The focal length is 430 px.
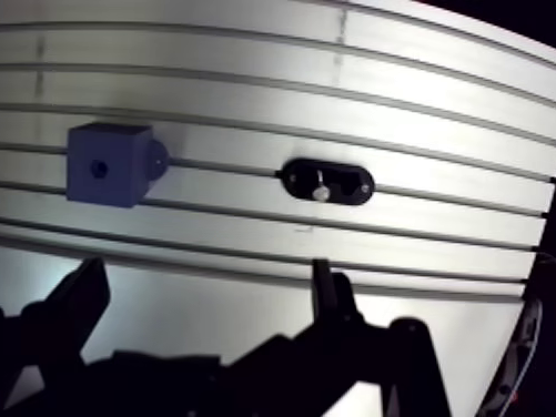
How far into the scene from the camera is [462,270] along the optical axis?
520mm

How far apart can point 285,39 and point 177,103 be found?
0.455 ft

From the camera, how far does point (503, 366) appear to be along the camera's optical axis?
22.05 inches

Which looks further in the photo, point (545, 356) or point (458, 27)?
point (545, 356)

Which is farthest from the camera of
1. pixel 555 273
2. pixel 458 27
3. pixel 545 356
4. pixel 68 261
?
pixel 545 356

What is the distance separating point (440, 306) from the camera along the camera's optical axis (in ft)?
1.705

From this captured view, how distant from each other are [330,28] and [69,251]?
410 mm

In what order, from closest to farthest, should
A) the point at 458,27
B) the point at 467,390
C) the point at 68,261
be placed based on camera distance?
the point at 458,27 → the point at 68,261 → the point at 467,390

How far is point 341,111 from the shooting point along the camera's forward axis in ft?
1.508

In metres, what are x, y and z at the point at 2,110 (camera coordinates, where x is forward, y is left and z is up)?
(0.442, 0.344, 0.125)

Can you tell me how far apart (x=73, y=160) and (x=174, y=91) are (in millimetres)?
133

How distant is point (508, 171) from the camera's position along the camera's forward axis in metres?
0.489

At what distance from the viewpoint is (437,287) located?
1.727 ft

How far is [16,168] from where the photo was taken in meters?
0.461

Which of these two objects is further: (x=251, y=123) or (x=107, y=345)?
(x=107, y=345)

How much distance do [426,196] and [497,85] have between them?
169 millimetres

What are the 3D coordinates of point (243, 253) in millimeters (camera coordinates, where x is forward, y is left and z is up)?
(508, 41, -54)

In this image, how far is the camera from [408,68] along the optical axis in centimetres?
44.7

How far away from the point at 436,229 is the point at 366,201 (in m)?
0.105

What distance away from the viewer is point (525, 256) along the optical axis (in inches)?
20.43

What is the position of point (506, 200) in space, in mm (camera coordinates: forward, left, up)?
(494, -296, 12)

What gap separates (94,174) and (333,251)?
285 millimetres

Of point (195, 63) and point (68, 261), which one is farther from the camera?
point (68, 261)
